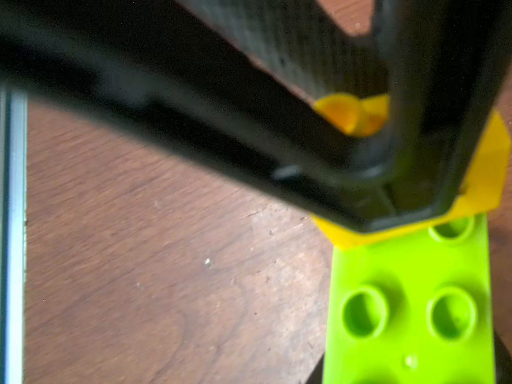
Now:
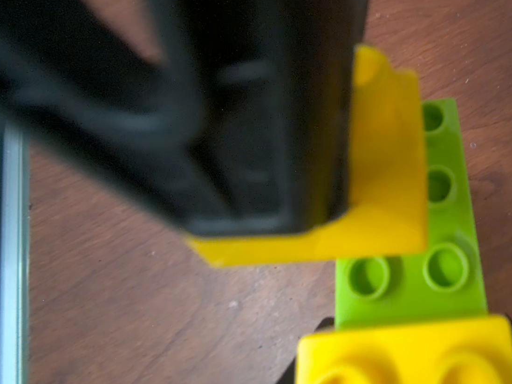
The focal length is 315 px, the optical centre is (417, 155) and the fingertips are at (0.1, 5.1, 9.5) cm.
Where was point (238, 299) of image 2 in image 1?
[217, 344]
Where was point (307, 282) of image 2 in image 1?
[287, 332]
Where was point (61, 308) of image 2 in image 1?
[53, 332]
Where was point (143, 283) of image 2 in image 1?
[128, 315]
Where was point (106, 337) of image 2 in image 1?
[93, 367]
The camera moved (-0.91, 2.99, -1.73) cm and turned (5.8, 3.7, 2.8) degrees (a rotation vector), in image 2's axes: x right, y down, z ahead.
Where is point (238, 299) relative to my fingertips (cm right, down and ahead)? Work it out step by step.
Same point in image 1: (217, 344)
Lens distortion: small
With the camera's turn undone = (217, 344) rotated by (-5.8, -3.7, -2.8) degrees = (182, 412)
Shift in y = 412 - 299 = 113 px
Pixels from centre = 412 - 155 = 257 px
Depth = (focal length × move down - pixels from centre × move ahead) / shift = (315 × 2.99 - 257 × (-1.73)) / 113 = (941.85 - (-444.61)) / 113 = 1386.46 / 113 = 12.3 cm
Right of the camera ≈ -7.0 cm
Down from the camera ≈ 5.3 cm
From the fingertips = (right, down, depth) - fingertips = (-7.0, 5.3, 12.3) - (0.1, 5.1, 9.5) = (-7.1, 0.2, 2.8) cm
Would the fingertips close on that exact spot? no
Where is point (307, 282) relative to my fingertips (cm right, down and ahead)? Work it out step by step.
Same point in image 1: (287, 332)
Lens distortion: small
With the camera's turn undone = (287, 332) rotated by (-5.8, -3.7, -2.8) degrees = (263, 390)
Shift in y = 390 - 282 = 108 px
Pixels from centre = 390 - 155 = 235 px
Depth = (focal length × move down - pixels from centre × move ahead) / shift = (315 × 2.99 - 235 × (-1.73)) / 108 = (941.85 - (-406.55)) / 108 = 1348.4 / 108 = 12.5 cm
Right of the camera ≈ -4.4 cm
Down from the camera ≈ 4.7 cm
From the fingertips = (right, down, depth) - fingertips = (-4.4, 4.7, 12.5) - (0.1, 5.1, 9.5) = (-4.5, -0.4, 3.0) cm
Would the fingertips close on that exact spot? no
